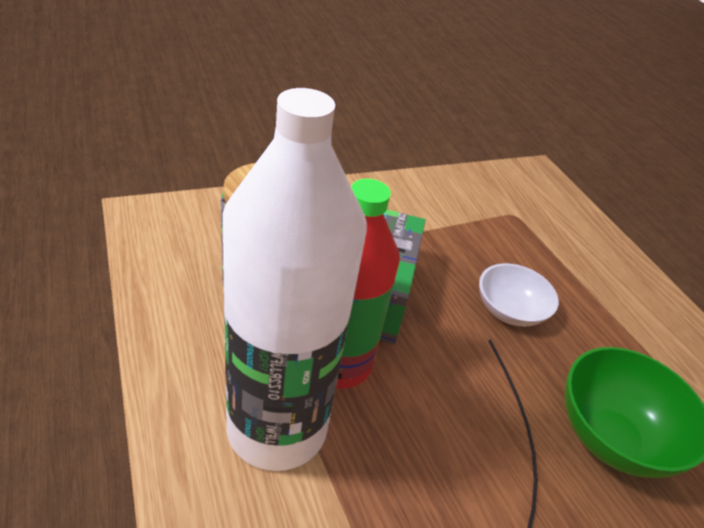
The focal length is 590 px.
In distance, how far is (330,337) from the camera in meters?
0.391

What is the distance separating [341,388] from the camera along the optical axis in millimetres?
557

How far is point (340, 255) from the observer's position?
0.341 m

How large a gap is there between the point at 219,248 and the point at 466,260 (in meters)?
0.293

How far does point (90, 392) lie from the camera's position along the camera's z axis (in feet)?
5.046

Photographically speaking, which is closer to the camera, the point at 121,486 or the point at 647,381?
the point at 647,381

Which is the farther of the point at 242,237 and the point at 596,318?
the point at 596,318

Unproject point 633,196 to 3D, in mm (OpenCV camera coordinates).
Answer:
(1229, -294, 2590)

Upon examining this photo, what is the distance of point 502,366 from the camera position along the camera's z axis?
599 millimetres

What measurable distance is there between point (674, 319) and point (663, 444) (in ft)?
0.661

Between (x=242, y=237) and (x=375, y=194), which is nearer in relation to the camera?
(x=242, y=237)

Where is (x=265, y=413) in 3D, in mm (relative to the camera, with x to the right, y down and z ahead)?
(-63, 109, 433)

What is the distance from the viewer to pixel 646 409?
57.2cm

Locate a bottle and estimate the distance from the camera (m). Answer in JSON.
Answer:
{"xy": [289, 287], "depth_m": 0.343}

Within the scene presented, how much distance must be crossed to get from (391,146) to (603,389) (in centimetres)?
214.2

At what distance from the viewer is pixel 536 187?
0.862 m

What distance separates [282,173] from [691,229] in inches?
102.02

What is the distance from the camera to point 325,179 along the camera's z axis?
32.5 cm

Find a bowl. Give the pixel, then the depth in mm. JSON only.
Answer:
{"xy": [634, 413], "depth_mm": 575}
